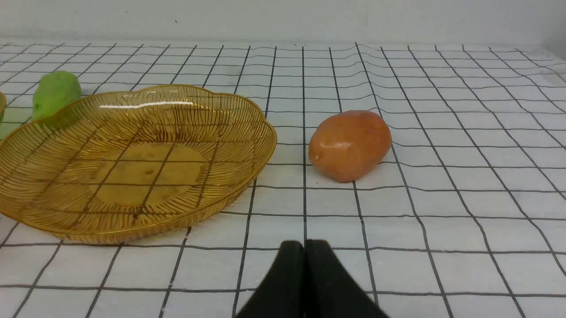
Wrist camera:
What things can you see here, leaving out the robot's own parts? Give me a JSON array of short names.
["amber see-through plate", "reddish-brown potato-like object", "green rounded object", "white tiled surface"]
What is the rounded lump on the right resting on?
A white tiled surface
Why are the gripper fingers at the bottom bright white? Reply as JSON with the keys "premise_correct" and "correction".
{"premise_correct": false, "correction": "The gripper fingers at the bottom are black, not bright white."}
Which is the closer of the two, the surface at (460, 119) or the potato @ (349, 145)? Format: JSON
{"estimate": "potato @ (349, 145)"}
Please identify which of the surface at (145, 246) and the surface at (466, 104) is nearest the camera. Format: JSON
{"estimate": "surface at (145, 246)"}
need distance the amber plate @ (248, 133) to the surface at (227, 113)
I need it in inches. Round it. Format: JSON
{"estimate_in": 2}
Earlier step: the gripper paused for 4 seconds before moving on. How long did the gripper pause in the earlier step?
It paused for 4 seconds.
What's the z-distance of the amber plate @ (248, 133) from the camera? I need it in inches. Round it. Format: JSON
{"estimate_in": 17}
